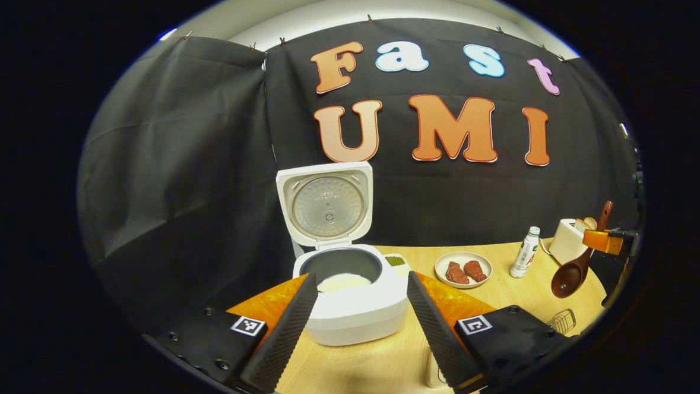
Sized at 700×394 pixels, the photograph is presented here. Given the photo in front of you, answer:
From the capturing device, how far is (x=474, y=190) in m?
0.63

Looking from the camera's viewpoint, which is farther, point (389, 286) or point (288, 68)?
point (288, 68)

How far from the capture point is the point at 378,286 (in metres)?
0.31

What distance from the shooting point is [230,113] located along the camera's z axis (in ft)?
2.23

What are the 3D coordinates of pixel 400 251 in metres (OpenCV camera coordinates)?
(0.208, 0.258, 0.737)

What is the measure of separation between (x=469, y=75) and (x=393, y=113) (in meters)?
0.41

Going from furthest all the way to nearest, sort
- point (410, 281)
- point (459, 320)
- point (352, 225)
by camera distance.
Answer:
point (352, 225) → point (410, 281) → point (459, 320)

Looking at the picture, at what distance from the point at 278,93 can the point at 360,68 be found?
1.631 feet

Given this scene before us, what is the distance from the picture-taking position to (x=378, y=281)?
0.35 m

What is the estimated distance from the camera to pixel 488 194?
0.61m

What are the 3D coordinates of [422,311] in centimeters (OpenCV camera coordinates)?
(4.6, 8.3, 9.5)

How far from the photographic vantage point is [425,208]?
74.9 cm

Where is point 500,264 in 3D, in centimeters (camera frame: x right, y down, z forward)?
(53.2, 27.3, 47.7)

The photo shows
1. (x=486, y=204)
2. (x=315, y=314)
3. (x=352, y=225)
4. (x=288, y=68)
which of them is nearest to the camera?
(x=315, y=314)

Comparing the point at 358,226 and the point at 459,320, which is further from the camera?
the point at 358,226

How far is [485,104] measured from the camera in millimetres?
515

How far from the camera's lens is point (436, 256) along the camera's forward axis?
2.114 feet

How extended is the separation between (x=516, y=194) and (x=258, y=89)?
1417mm

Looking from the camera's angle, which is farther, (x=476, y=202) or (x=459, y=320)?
(x=476, y=202)

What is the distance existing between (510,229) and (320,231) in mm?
768

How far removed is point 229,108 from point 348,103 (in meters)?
0.57

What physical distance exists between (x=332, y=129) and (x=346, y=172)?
0.49m

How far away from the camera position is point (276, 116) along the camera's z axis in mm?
929
